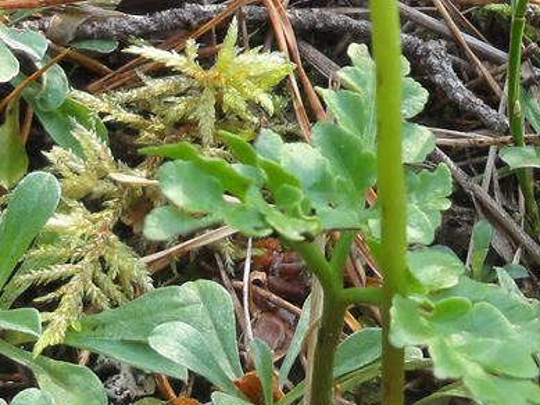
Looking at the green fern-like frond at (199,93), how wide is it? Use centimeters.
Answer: 1.6 cm.
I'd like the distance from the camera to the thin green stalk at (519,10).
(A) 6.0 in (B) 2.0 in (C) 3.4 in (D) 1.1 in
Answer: (A)
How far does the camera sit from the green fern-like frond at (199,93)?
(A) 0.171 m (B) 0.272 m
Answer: (A)
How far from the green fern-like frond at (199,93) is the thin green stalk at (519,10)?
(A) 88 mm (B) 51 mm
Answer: (B)
